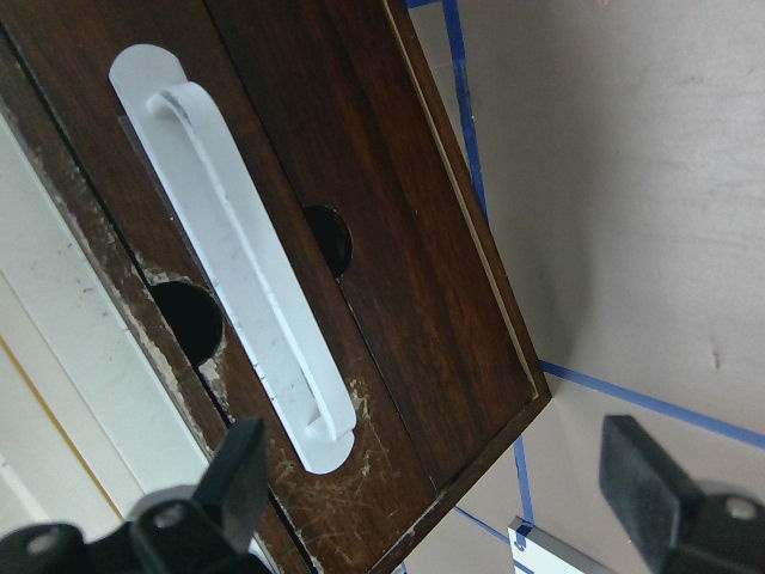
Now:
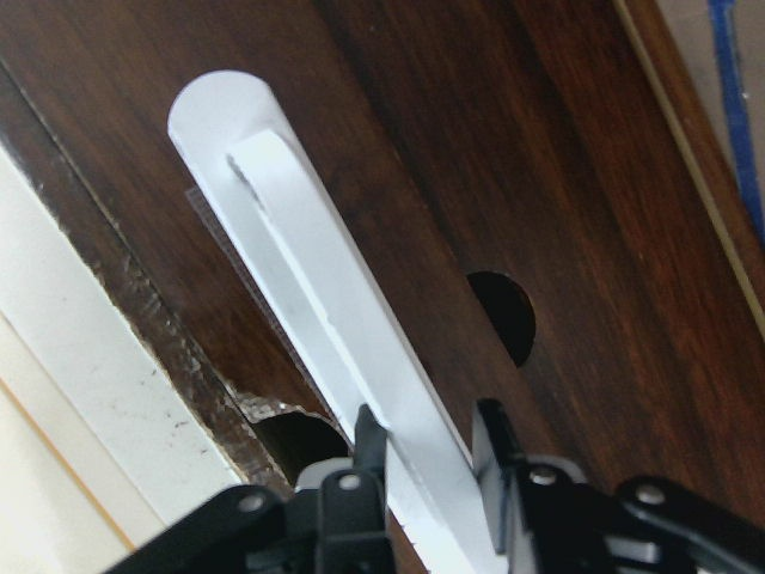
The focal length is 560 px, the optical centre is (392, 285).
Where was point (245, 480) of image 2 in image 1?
[143, 333]
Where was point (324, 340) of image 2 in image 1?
[222, 216]
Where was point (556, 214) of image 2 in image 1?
[365, 175]
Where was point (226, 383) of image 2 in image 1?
[136, 252]
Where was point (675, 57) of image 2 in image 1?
[435, 92]
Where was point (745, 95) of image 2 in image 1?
[473, 117]
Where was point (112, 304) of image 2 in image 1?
[42, 185]
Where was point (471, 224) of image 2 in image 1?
[312, 171]
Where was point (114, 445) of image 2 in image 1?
[29, 300]
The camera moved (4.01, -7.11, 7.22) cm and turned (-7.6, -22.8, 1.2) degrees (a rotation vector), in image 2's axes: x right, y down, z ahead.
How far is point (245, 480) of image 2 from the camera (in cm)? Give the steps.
In image 1: (143, 333)
Lens distortion: small
With the camera's turn undone = (143, 333) rotated by (7.6, 22.8, -1.2) degrees = (381, 259)
Parallax in y = 259 - 480 = -221 px
Pixels from centre = 259 - 285 = -26 px
Depth = (focal length × move down - pixels from centre × move ahead) / parallax = (560 × (-7.11) - (-26) × 7.22) / (-221) = (-3981.6 - (-187.72)) / (-221) = -3793.88 / (-221) = 17.2 cm
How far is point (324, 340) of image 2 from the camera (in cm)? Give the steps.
In image 1: (222, 216)
Lens distortion: small
With the camera's turn undone = (222, 216) rotated by (7.6, 22.8, -1.2) degrees = (447, 143)
Parallax in y = 143 - 340 = -197 px
Pixels from centre = 143 - 285 = -142 px
Depth = (focal length × move down - pixels from centre × move ahead) / parallax = (560 × (-7.11) - (-142) × 7.22) / (-197) = (-3981.6 - (-1025.24)) / (-197) = -2956.36 / (-197) = 15.0 cm
